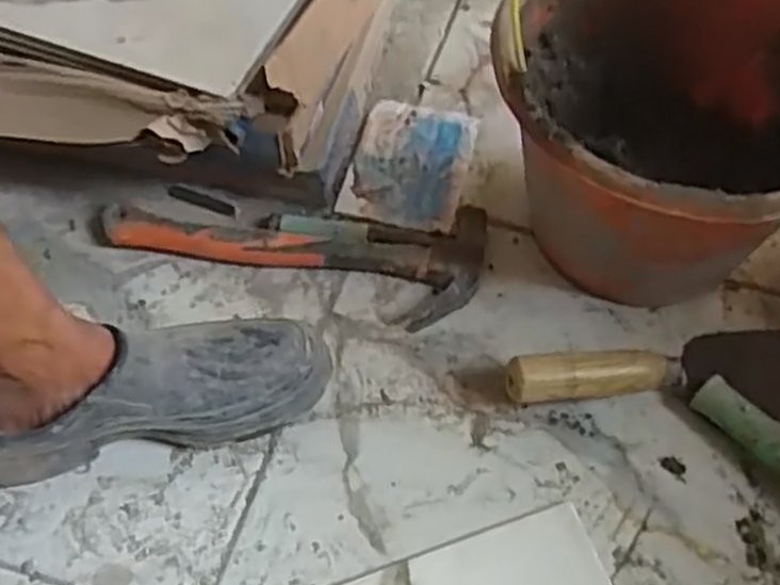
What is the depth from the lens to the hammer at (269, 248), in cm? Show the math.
Opposite edges: (100, 239), (487, 241)
Actual size across the view ≈ 33.7 cm
Size in pixels = √((487 - 100)² + (241 - 239)²) = 387 px
Focal length ≈ 810 px
Depth = focal length · actual size / size in pixels = 810 · 33.7 / 387 = 70.5 cm
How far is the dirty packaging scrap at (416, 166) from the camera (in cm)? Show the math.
Opposite edges: (423, 106), (393, 226)
Actual size across the view ≈ 11.7 cm
Size in pixels = √((423 - 393)² + (226 - 106)²) = 124 px
Depth = focal length · actual size / size in pixels = 810 · 11.7 / 124 = 76.4 cm
